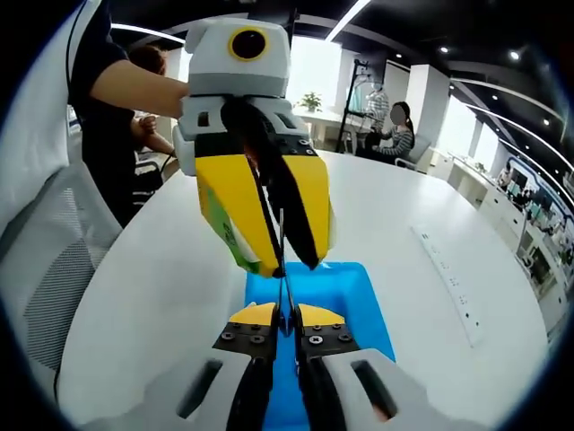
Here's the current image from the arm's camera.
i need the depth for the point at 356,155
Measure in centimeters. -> 208.4cm
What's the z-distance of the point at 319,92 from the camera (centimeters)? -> 332.5cm
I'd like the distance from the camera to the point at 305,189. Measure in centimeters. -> 7.8cm
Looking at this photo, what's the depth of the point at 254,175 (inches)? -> 2.8in
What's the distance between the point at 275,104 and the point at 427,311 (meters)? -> 0.305m
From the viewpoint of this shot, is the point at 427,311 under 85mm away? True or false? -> False
